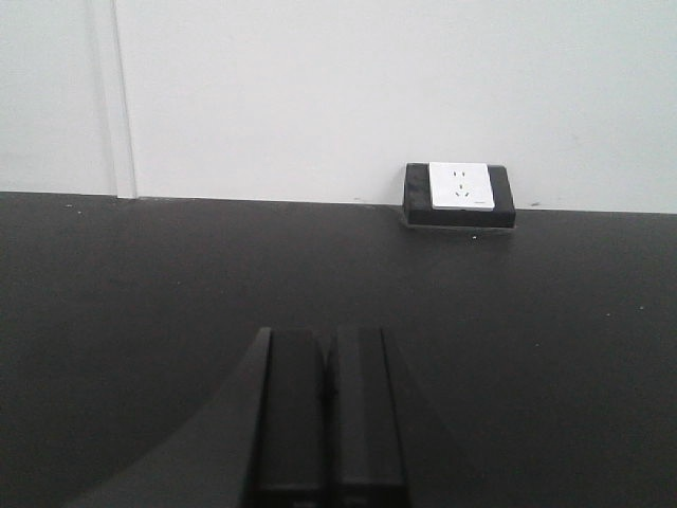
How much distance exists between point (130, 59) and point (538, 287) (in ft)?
2.019

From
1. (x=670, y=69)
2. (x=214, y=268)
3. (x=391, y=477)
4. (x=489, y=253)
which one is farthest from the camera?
(x=670, y=69)

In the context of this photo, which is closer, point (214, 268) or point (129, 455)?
point (129, 455)

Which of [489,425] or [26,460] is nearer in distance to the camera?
[26,460]

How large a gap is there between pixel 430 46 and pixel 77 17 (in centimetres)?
48.5

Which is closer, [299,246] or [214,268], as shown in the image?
[214,268]

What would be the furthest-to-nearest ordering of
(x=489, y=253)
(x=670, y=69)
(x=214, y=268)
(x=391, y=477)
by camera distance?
(x=670, y=69) > (x=489, y=253) > (x=214, y=268) > (x=391, y=477)

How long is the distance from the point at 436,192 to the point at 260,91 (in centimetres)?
29.1

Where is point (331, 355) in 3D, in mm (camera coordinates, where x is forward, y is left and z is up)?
(105, -1, -25)

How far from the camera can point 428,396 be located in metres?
0.396

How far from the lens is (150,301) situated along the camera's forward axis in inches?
20.45

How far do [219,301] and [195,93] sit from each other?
0.369 m

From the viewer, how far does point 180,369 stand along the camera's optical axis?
1.371ft

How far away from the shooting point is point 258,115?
771 millimetres

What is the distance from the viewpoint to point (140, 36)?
73.1cm

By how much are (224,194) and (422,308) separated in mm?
418

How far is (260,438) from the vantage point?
82mm

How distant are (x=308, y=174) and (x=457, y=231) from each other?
0.241m

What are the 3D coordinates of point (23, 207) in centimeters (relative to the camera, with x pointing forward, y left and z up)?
(75.9, 43.5, 3.4)

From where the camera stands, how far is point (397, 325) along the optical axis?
489mm

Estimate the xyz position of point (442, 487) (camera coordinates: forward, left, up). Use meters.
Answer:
(0.071, -0.016, -0.034)

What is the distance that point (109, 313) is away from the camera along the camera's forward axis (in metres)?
0.495

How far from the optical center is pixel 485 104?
0.753 meters
